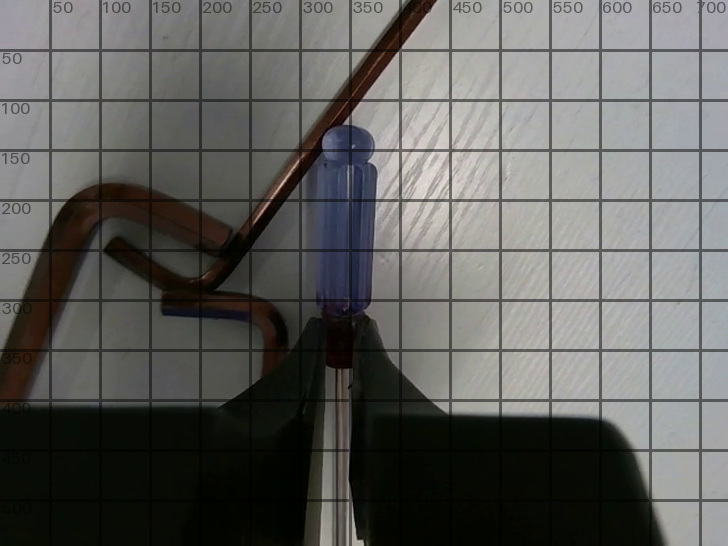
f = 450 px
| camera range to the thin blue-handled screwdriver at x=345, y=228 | 5.1 in |
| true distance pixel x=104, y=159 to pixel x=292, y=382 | 3.7 in |
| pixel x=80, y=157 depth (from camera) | 5.2 in |
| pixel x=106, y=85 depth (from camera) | 5.0 in |
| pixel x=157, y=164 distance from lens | 5.3 in |
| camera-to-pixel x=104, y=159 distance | 5.2 in |
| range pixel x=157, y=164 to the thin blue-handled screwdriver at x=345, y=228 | 2.4 in |
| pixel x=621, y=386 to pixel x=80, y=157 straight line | 8.0 in |
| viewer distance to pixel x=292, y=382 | 3.5 in |
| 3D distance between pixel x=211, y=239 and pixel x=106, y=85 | 2.1 in |
